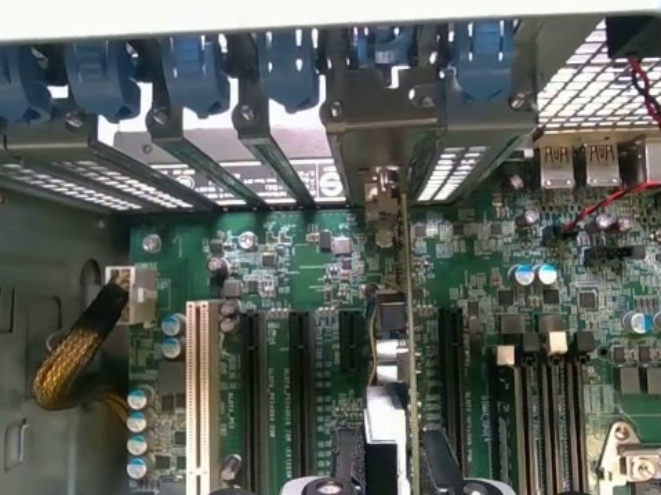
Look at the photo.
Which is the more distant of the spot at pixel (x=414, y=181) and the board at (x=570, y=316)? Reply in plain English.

The board at (x=570, y=316) is more distant.

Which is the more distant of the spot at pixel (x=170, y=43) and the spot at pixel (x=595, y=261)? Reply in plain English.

The spot at pixel (x=595, y=261) is more distant.

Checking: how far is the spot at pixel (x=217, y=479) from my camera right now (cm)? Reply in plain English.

Somewhere near 22.2 cm.

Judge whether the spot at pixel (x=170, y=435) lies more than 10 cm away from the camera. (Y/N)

Y.

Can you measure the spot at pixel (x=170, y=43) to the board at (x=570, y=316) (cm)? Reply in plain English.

Around 18.5 cm.

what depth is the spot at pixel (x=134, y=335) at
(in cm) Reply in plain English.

That's 23.3 cm.

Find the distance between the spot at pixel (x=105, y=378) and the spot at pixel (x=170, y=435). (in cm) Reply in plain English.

Straight line: 3.5 cm.

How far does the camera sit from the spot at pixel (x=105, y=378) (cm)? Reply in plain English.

I'd estimate 22.3 cm.

